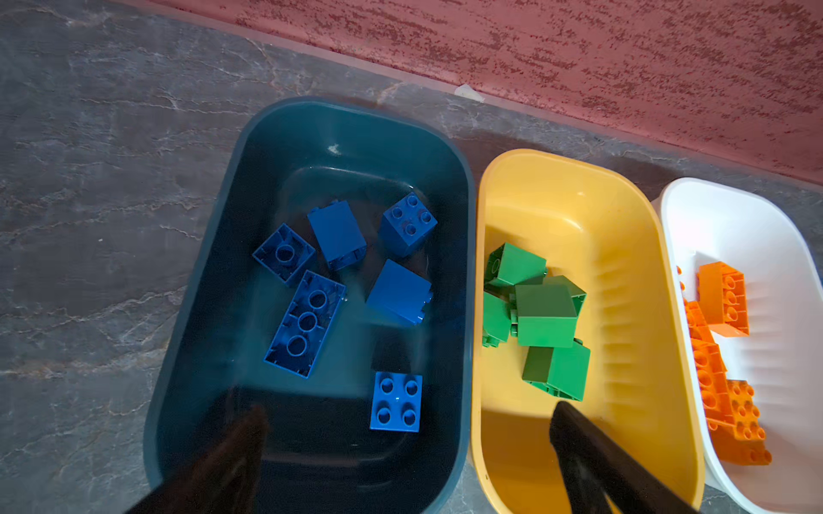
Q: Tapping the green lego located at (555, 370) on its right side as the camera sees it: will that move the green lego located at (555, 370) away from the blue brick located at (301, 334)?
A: No.
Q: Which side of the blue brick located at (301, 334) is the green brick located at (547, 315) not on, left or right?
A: Left.
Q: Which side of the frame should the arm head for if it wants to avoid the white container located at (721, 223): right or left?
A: Left.
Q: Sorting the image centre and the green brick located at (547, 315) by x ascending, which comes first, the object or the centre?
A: The centre.
